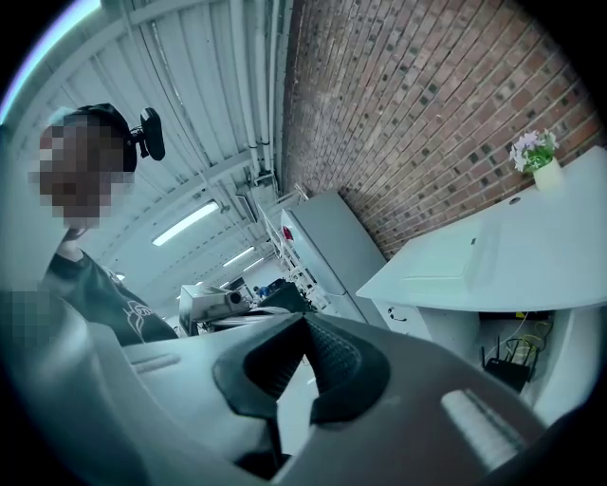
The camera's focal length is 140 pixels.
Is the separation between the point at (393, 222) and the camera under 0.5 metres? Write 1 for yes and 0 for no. 0
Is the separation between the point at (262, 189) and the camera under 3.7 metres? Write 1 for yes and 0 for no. 1
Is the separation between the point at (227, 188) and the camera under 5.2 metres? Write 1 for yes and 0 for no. 1
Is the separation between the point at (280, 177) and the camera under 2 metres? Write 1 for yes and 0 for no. 0
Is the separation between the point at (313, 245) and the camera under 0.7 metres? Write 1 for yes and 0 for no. 0
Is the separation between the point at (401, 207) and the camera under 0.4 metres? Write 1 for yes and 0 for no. 0
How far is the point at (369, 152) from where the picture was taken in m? 0.854 metres
